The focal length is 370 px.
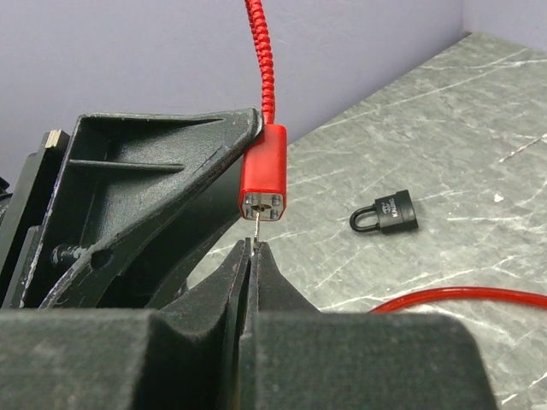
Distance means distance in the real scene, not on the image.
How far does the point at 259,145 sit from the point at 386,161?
0.49 meters

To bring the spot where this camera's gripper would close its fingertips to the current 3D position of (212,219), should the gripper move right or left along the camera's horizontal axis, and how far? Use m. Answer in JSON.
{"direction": "left", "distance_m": 0.020}

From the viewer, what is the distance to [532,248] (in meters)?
0.43

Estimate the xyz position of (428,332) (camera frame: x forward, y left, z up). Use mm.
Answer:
(33, -14, -11)

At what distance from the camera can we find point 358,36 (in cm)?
66.8

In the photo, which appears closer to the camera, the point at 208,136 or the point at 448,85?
the point at 208,136

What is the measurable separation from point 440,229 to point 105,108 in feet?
1.69

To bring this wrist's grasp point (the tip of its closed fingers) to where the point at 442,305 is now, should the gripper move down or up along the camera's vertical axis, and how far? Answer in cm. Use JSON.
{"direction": "down", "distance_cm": 9.7}

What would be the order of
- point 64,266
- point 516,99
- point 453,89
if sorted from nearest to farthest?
point 64,266
point 516,99
point 453,89

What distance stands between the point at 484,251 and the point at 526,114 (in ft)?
0.82

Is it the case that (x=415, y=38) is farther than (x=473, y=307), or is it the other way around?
(x=415, y=38)

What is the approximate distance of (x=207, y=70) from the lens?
0.59m

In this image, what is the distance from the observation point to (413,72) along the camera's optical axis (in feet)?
2.35

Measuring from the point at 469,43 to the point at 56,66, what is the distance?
2.349ft

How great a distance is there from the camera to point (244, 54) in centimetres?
60.1

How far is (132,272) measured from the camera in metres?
0.17

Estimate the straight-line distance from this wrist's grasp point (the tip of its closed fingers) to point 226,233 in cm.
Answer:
47.8

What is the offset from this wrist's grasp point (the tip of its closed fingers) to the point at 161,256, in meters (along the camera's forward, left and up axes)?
(0.024, 0.044, -0.006)

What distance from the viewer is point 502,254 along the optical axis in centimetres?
44.0

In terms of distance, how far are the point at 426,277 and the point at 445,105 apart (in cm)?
32.5

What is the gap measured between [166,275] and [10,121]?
49.8 centimetres

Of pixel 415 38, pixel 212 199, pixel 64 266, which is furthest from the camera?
pixel 415 38

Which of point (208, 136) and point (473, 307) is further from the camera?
point (473, 307)

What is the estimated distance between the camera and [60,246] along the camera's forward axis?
14.4cm

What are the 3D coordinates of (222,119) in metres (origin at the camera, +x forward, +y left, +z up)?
(0.152, 0.021, 0.035)

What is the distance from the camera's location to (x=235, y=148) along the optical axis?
14.4 centimetres

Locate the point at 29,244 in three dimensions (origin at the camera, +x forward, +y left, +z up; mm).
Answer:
(141, 95, -15)
